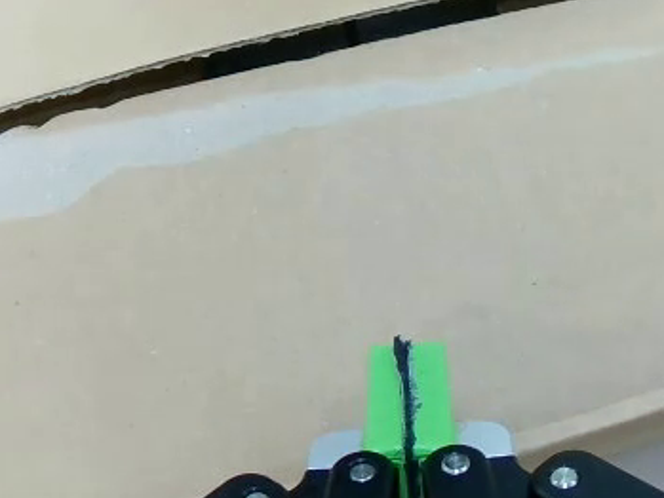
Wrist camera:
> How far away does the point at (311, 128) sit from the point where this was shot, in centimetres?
I'd say 19.1 cm.
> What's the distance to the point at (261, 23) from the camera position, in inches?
8.0 in, roughly.
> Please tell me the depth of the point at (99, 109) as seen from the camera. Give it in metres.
Its depth is about 0.206 m.
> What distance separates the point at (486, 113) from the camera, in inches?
Estimated at 7.3 in.
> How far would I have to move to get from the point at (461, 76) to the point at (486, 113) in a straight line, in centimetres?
About 1.4 cm apart.
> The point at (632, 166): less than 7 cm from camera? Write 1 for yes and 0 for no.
0
